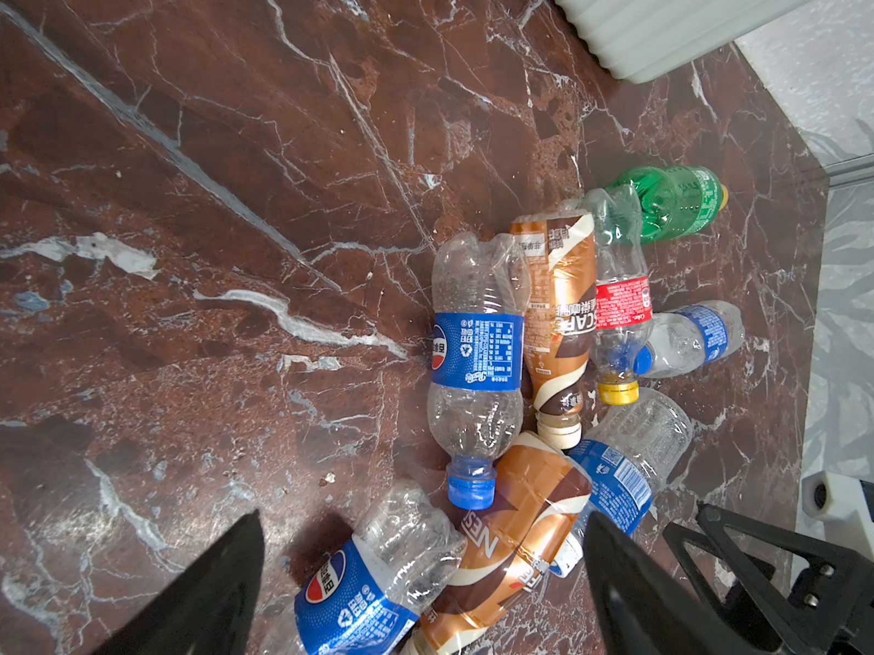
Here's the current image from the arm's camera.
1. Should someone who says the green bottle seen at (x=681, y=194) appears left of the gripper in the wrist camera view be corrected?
yes
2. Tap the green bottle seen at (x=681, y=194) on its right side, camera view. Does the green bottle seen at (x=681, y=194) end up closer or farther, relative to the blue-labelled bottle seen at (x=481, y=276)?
closer
